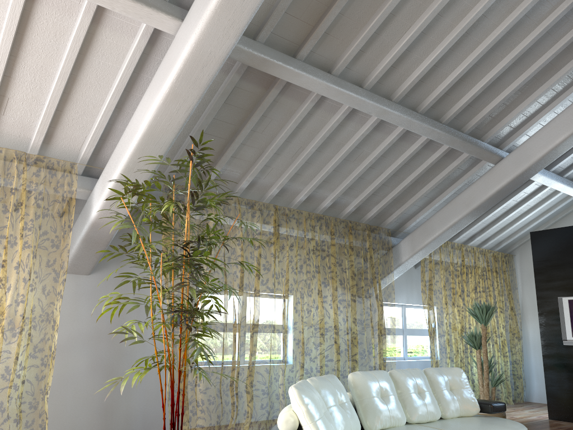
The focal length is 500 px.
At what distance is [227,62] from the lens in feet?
14.0

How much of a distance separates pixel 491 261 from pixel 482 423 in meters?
12.1

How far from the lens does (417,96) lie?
5.25 metres

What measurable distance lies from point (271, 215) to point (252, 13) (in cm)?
771

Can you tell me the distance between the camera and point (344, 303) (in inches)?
440

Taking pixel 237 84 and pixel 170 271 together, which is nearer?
pixel 170 271

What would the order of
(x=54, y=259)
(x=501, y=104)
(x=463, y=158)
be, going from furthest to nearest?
(x=54, y=259)
(x=463, y=158)
(x=501, y=104)

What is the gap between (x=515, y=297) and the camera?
15695 millimetres

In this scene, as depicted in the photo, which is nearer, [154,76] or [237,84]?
[154,76]

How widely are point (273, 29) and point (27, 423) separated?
8.78m

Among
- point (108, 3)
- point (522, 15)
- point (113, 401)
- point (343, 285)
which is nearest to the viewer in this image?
point (108, 3)

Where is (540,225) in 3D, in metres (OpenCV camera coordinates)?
(4.52, 0.19, 8.81)

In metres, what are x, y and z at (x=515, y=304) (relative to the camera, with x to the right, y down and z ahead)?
(7.23, 2.82, 15.65)

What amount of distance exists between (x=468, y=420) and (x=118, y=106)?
13.1ft

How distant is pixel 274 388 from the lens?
968 cm

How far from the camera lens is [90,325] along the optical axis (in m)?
5.22

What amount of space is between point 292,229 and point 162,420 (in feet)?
19.4

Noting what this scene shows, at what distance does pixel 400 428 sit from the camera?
12.1 feet

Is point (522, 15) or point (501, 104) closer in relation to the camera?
point (522, 15)

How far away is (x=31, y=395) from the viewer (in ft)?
30.8

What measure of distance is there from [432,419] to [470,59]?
11.2 ft

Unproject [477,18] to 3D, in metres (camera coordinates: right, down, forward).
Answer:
(1.74, -1.79, 4.53)

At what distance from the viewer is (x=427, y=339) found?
29.1 feet
